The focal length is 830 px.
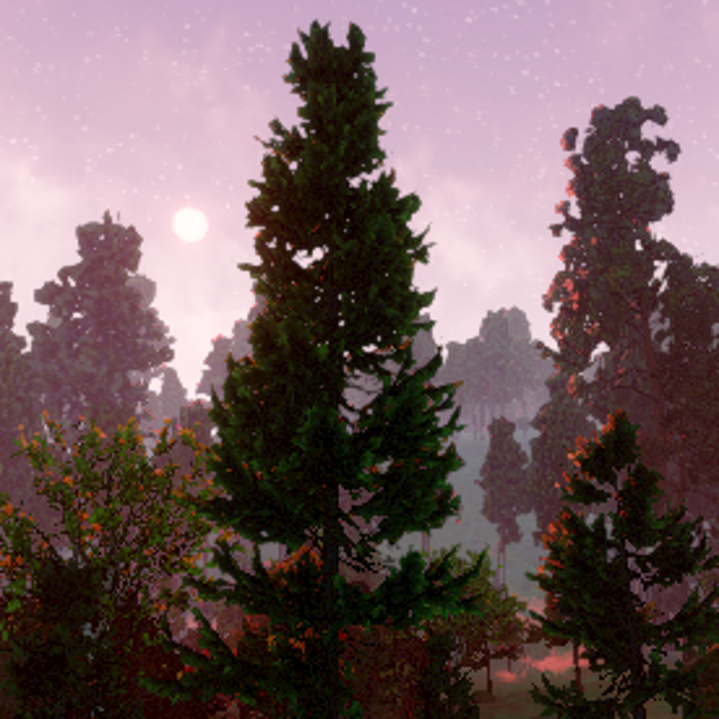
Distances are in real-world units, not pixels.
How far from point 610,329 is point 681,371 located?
9916 mm

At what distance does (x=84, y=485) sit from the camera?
96.7ft

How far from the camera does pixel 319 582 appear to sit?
2229cm

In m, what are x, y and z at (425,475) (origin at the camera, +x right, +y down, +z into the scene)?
(1.94, 3.25, 22.70)

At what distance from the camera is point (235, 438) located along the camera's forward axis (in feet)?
72.1

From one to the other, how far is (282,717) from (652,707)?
29.8 m

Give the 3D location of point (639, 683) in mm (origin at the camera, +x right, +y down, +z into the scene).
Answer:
(10063, 11595, 28243)

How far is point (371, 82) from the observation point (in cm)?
2507

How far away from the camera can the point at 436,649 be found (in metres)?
32.6

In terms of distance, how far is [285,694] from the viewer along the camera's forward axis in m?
20.3

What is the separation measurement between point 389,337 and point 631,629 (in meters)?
14.9

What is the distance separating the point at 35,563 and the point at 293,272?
11.7m

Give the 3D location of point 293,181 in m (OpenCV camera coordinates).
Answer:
(-1.65, -4.75, 23.15)

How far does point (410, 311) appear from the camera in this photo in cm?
2191

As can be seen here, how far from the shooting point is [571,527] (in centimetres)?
2881

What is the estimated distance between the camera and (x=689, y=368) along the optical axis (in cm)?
7031

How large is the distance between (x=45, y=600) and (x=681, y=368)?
209ft
